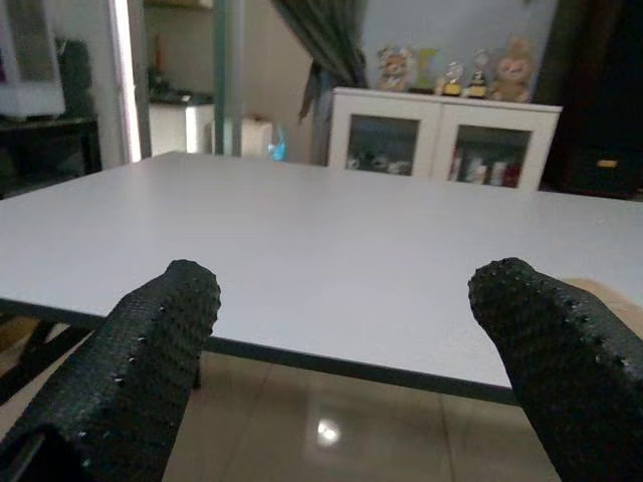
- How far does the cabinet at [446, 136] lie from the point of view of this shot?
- About 120.5 cm.
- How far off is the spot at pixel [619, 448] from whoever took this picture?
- It's 6.4 cm away.
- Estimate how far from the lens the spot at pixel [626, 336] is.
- Looks like 6.7 cm.
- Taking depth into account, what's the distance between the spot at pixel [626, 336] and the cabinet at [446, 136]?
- ~122.5 cm
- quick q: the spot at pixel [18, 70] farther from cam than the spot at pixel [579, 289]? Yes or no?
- Yes.
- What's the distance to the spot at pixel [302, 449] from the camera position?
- The camera is 93.1 cm from the spot at pixel [302, 449].
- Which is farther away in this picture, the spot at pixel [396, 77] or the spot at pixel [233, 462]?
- The spot at pixel [396, 77].
